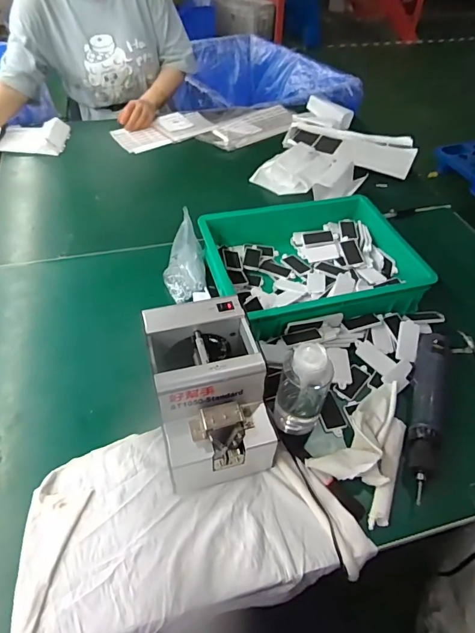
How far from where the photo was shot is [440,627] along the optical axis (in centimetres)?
87.3

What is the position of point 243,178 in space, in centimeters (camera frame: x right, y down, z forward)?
(1.6, -34.0, 102.5)

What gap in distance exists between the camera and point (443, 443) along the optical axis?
1.736 ft

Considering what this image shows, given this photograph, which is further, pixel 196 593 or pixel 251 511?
pixel 251 511

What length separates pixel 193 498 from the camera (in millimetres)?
499

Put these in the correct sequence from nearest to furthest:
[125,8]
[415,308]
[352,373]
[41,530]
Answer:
[41,530] < [352,373] < [415,308] < [125,8]

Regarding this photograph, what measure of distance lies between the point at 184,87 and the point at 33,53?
48.7 centimetres

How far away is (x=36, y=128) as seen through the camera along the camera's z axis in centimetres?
105.1

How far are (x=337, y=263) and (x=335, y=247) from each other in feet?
0.109

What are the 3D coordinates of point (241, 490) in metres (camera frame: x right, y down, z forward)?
(0.005, 0.213, 0.508)

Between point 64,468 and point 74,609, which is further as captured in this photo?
point 64,468

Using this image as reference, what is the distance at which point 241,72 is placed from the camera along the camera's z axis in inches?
68.16

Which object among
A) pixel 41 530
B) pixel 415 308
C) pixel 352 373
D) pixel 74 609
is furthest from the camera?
pixel 415 308

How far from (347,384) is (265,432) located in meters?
0.185

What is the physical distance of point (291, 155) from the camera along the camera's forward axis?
3.185 feet

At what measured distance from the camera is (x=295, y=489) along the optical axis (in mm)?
504

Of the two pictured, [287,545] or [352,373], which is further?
[352,373]

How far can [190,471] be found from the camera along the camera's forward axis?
1.676 feet

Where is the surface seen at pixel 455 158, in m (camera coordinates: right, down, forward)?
(1.146, -0.833, 2.187)

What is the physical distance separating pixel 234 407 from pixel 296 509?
147 mm

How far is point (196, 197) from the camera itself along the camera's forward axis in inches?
38.79

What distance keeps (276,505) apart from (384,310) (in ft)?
1.154

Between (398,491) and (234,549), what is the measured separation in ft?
0.681
